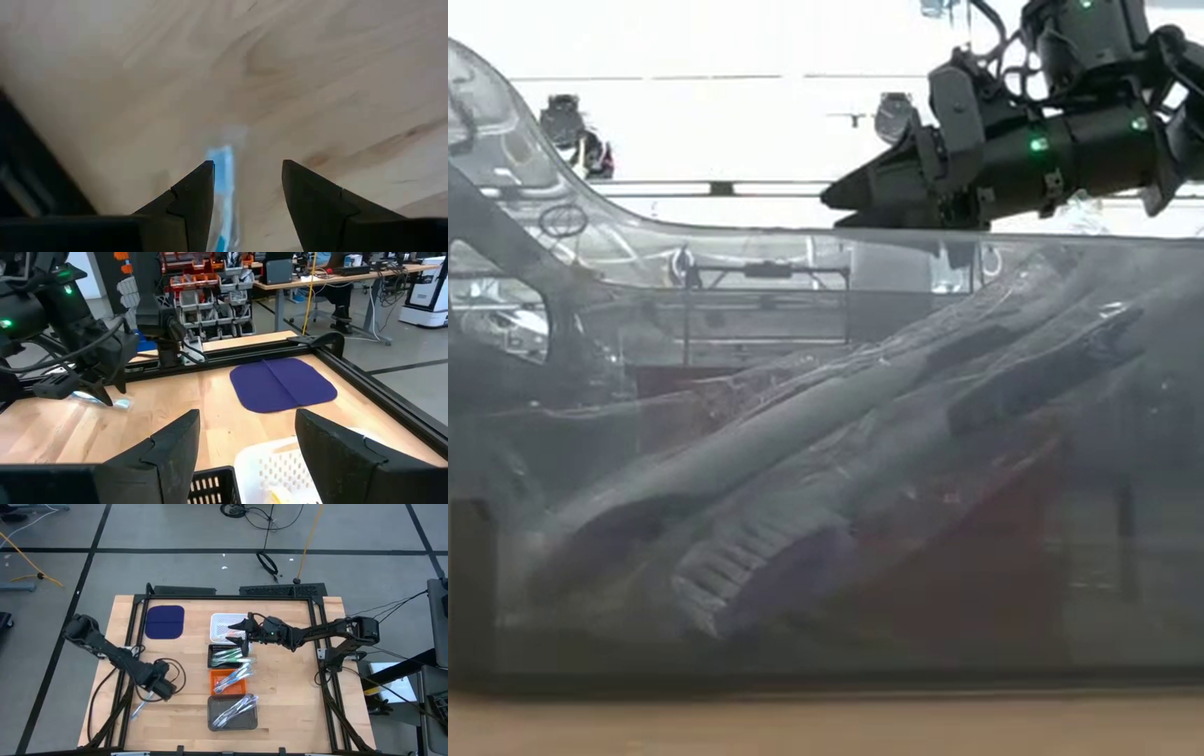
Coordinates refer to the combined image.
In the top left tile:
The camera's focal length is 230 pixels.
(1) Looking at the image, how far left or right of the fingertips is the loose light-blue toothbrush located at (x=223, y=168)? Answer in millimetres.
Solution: Laterally, the loose light-blue toothbrush located at (x=223, y=168) lies away from the gripper tips by 12 mm to the left.
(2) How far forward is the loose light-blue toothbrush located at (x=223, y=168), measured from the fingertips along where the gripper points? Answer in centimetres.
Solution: Along the gripper's pointing direction, the loose light-blue toothbrush located at (x=223, y=168) lies ahead of the fingertips by 3.7 cm.
